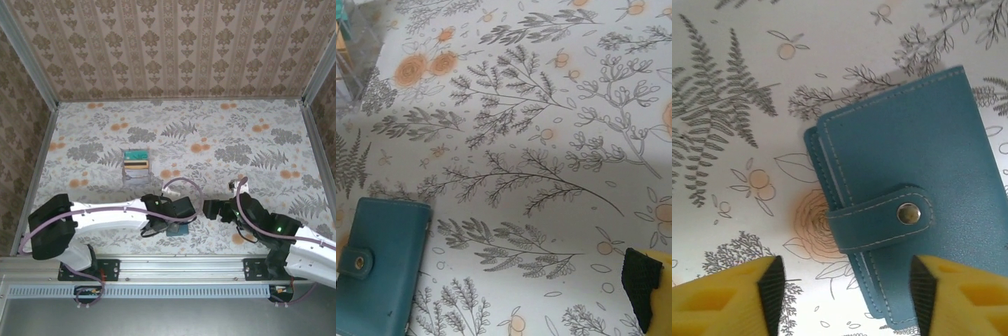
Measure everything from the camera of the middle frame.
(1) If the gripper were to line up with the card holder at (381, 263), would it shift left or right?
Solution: Left.
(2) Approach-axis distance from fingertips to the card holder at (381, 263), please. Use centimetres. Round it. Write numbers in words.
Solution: Ten centimetres.
